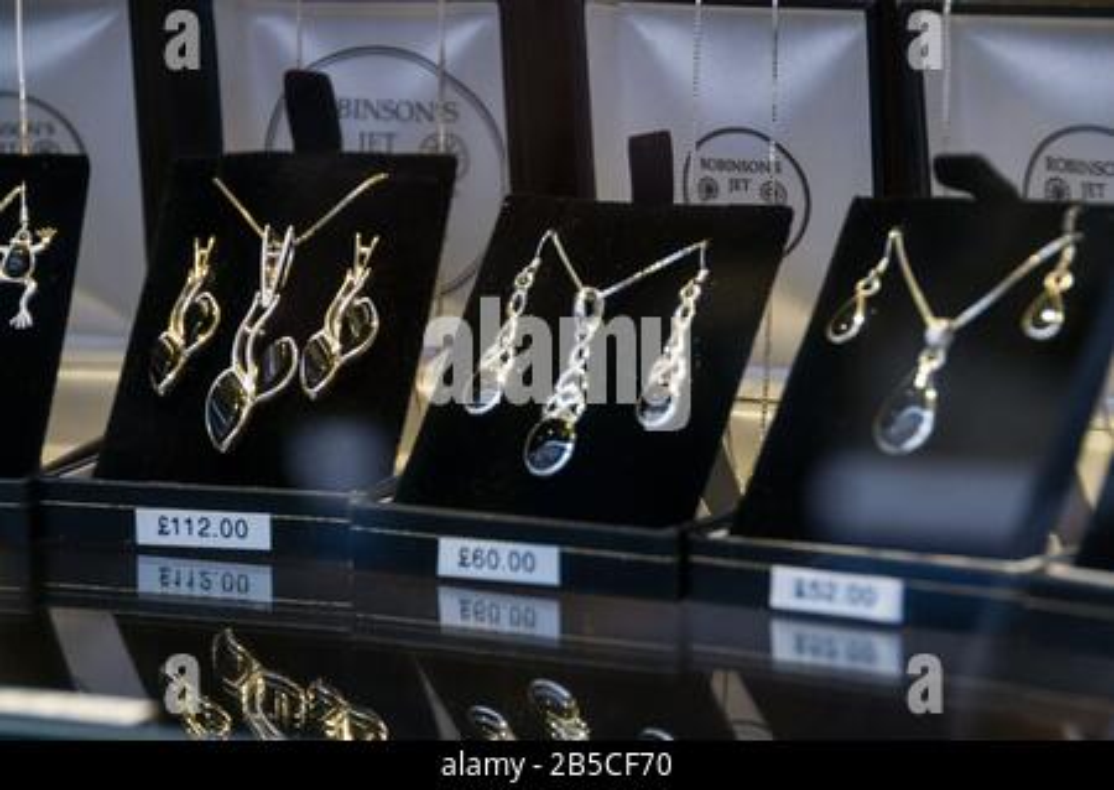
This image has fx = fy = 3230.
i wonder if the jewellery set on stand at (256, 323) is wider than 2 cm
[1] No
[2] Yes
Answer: [2]
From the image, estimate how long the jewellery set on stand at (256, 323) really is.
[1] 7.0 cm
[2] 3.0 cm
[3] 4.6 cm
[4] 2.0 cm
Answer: [1]
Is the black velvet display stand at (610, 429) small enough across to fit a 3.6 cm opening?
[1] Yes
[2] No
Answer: [2]
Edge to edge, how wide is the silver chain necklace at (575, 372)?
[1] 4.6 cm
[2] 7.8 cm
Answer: [1]
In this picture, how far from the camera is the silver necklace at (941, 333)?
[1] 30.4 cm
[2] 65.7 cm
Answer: [2]
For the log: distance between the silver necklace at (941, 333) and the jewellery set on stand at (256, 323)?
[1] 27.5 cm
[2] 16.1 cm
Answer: [2]
